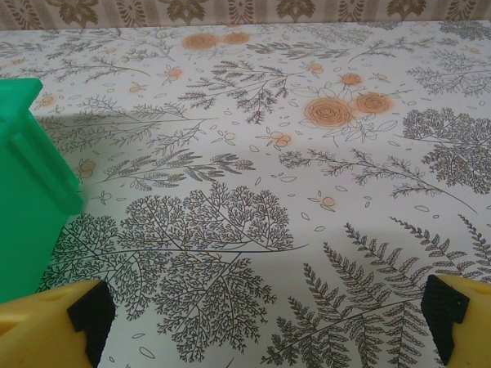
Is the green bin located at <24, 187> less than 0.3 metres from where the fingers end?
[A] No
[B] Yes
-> B
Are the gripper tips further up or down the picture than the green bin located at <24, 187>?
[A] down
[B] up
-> A
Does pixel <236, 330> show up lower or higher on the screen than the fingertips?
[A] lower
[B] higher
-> A
